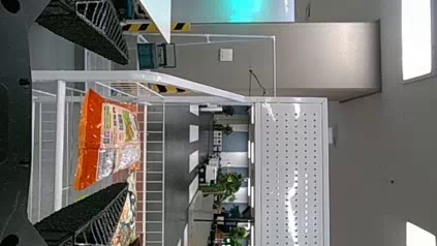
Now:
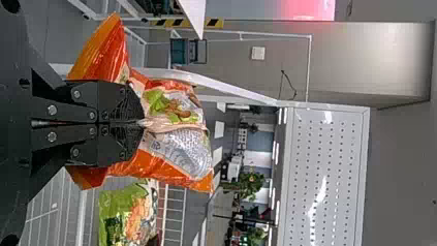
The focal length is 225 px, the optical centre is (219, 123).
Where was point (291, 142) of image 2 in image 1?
[261, 135]
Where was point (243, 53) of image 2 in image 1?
[211, 56]
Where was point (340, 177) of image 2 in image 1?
[306, 163]
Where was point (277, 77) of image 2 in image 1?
[246, 76]
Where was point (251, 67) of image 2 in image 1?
[220, 69]
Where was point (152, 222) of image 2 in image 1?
[131, 225]
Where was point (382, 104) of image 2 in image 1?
[343, 97]
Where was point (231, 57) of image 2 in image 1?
[200, 60]
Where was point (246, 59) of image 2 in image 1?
[215, 61]
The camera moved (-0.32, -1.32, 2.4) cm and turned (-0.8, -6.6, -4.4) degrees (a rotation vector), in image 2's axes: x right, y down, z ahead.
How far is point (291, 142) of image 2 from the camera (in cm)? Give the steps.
Same point in image 1: (261, 135)
Lens distortion: small
With the camera's turn undone = (261, 135) rotated by (0.8, 6.6, 4.4) degrees = (287, 136)
Shift in y = 136 - 142 = -6 px, too small to triangulate
Depth ≈ 55.3 cm
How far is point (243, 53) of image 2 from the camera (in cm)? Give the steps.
Same point in image 1: (211, 56)
Lens distortion: small
With the camera's turn undone = (211, 56) rotated by (0.8, 6.6, 4.4) degrees = (242, 53)
Shift in x = 242 - 243 = -1 px, too small to triangulate
Depth ≈ 219.6 cm
